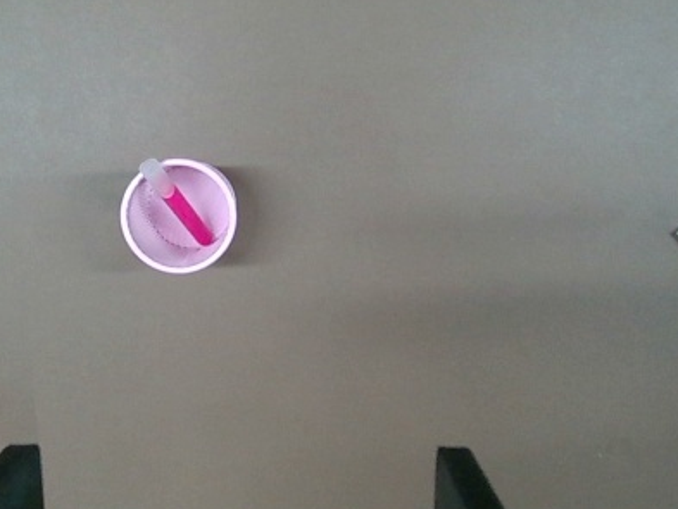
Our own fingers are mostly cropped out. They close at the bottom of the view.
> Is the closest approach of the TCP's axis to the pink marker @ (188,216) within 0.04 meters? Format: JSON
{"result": false}
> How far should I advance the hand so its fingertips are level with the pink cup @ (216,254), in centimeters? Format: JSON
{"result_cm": 36.5}
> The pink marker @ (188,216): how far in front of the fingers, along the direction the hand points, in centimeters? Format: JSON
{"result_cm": 40.8}
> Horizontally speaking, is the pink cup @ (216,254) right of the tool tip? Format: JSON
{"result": false}
